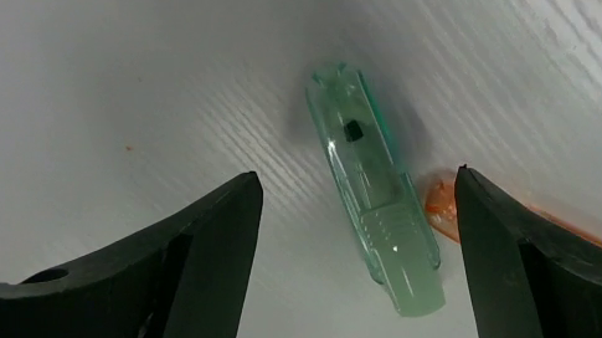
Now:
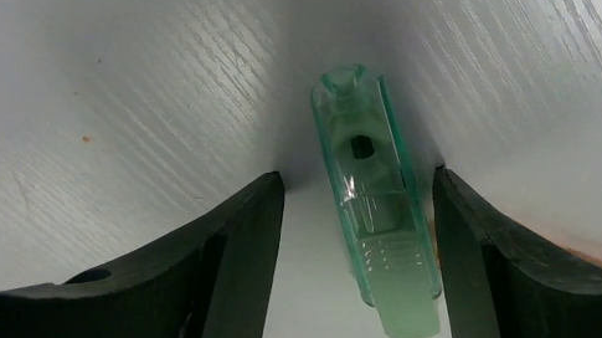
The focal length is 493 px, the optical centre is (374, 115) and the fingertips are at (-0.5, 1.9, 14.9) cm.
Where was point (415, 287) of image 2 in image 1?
[415, 258]
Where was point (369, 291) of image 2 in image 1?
[377, 269]
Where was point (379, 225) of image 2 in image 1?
[375, 200]
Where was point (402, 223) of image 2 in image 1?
[396, 195]
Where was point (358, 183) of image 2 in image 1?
[352, 163]
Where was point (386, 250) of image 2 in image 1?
[384, 222]
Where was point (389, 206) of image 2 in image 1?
[381, 181]
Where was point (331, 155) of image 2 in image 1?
[328, 141]
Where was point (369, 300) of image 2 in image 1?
[378, 278]
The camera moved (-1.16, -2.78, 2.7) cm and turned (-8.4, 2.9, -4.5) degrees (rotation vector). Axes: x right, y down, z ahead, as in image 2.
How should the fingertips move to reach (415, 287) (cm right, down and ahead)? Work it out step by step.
In image 1: (415, 258)
Lens distortion: small
Without the rotation = (415, 258) rotated by (8.4, -2.9, 4.5) degrees = (381, 184)
Shift in y = 184 - 287 = -103 px
Pixels from centre = 184 - 115 = 69 px
Depth = (focal length · move down - pixels from centre · move ahead) / shift = (493 · (-2.78) - 69 · 2.7) / (-103) = (-1370.54 - 186.3) / (-103) = -1556.84 / (-103) = 15.1 cm
Right of the camera = (x - centre x) · depth / focal length = (415 - 374) · 15.1 / 493 = 1.3 cm
Down from the camera = (y - centre y) · depth / focal length = (287 - 115) · 15.1 / 493 = 5.3 cm
Offset = (right, down, depth) - fingertips = (1.3, 5.3, 15.1) - (-0.5, 1.9, 14.9) = (1.8, 3.4, 0.2) cm
Would the fingertips close on that exact spot? no
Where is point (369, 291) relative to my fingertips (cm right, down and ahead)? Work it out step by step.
In image 1: (377, 269)
Lens distortion: small
Without the rotation = (377, 269) rotated by (8.4, -2.9, 4.5) degrees = (343, 192)
Shift in y = 192 - 291 = -99 px
Pixels from centre = 192 - 115 = 77 px
Depth = (focal length · move down - pixels from centre · move ahead) / shift = (493 · (-2.78) - 77 · 2.7) / (-99) = (-1370.54 - 207.9) / (-99) = -1578.44 / (-99) = 15.9 cm
Right of the camera = (x - centre x) · depth / focal length = (369 - 374) · 15.9 / 493 = -0.2 cm
Down from the camera = (y - centre y) · depth / focal length = (291 - 115) · 15.9 / 493 = 5.7 cm
Offset = (right, down, depth) - fingertips = (-0.2, 5.7, 15.9) - (-0.5, 1.9, 14.9) = (0.3, 3.8, 1.0) cm
Would the fingertips close on that exact spot? no
